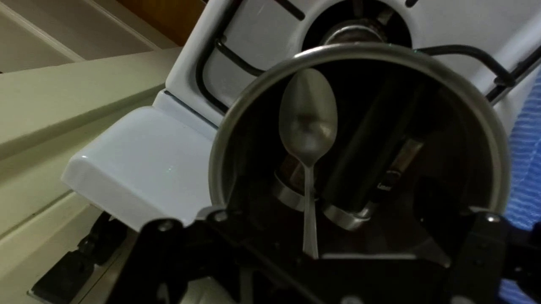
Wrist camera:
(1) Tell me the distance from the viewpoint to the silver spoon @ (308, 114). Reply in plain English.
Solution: Roughly 20.6cm.
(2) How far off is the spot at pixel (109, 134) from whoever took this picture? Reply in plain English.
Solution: 25.4cm.
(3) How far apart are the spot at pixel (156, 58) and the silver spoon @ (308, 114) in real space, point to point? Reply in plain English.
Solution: Approximately 54.1cm.
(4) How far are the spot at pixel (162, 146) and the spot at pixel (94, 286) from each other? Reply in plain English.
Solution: 12.3cm
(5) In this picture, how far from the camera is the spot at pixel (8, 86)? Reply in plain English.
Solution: The depth is 33.9cm.
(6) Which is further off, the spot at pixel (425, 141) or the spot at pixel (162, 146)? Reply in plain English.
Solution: The spot at pixel (162, 146) is further.
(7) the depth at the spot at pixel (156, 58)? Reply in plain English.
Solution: I'd say 64.5cm.
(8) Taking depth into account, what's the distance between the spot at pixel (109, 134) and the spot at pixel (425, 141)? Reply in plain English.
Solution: I get 24.4cm.
